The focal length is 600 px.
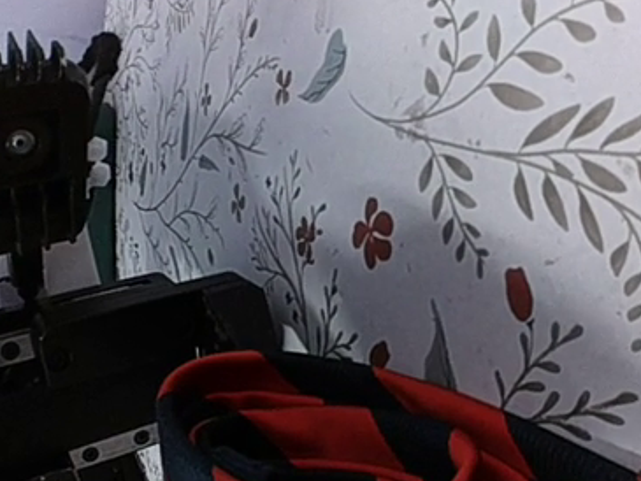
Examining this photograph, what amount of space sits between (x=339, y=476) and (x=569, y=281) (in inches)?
1.94

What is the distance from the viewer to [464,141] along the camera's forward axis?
11.2 cm

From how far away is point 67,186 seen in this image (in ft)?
0.48

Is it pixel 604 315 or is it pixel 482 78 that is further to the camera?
pixel 482 78

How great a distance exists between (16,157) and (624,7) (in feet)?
0.43

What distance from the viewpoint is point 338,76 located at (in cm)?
15.5

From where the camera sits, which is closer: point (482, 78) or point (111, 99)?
point (482, 78)

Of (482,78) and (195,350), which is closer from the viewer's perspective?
(482,78)

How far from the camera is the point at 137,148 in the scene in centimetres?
40.3

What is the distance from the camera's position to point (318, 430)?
10.9 centimetres

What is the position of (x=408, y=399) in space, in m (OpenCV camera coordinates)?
(0.018, 0.032, 0.119)

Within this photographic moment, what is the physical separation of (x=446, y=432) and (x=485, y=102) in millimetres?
61

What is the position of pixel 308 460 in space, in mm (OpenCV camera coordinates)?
(-3, 38, 99)

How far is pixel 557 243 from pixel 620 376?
24 millimetres

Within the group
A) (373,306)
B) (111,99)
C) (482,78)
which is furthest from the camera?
(111,99)

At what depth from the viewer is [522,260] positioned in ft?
0.33

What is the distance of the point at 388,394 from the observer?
123mm

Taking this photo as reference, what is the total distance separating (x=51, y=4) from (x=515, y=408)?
70.0 centimetres

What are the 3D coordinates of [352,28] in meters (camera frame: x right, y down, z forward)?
(0.007, -0.054, 0.147)

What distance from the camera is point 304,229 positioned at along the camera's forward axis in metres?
0.17

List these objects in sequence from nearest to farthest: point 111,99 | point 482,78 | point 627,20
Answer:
point 627,20, point 482,78, point 111,99

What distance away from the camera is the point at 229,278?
194 mm

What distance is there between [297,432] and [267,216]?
0.10 metres
